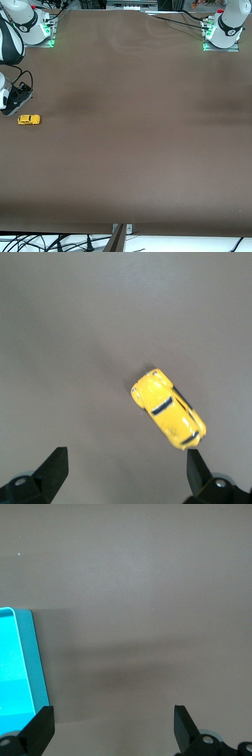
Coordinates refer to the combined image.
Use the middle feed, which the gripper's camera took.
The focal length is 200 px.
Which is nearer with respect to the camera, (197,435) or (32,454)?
(197,435)

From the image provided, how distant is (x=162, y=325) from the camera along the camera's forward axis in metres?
0.241

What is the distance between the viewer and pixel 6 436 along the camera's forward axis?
29.3 centimetres

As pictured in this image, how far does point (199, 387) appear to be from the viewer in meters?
0.245

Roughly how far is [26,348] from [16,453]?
0.148 meters

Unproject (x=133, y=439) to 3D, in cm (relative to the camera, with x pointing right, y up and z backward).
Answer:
(1.0, -8.0, -26.7)

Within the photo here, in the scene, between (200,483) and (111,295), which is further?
(111,295)

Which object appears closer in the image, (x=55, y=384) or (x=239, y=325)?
(x=239, y=325)

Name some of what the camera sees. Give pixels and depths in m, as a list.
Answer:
- car (167,408): 0.221 m

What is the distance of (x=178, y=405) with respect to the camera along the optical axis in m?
0.221

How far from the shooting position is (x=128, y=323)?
0.808 feet

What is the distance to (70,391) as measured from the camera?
270mm

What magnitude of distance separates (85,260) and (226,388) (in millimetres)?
229

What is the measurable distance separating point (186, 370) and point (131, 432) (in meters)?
0.107

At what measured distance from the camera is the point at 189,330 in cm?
23.7

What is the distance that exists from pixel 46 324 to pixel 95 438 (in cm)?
15.8

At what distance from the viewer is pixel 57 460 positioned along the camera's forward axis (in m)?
0.136

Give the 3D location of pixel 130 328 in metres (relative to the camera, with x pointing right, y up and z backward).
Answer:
(0.005, 0.060, -0.247)
